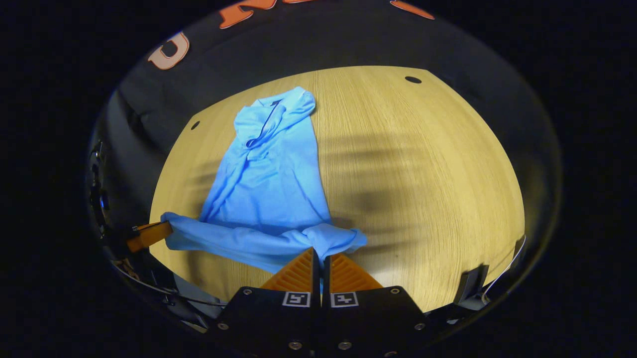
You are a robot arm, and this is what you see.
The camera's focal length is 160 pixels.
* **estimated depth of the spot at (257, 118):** 31 cm
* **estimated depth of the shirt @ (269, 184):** 24 cm
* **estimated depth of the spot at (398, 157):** 22 cm
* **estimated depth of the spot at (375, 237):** 18 cm
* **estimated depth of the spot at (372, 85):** 33 cm
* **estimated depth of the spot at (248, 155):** 27 cm
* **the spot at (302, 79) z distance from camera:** 43 cm
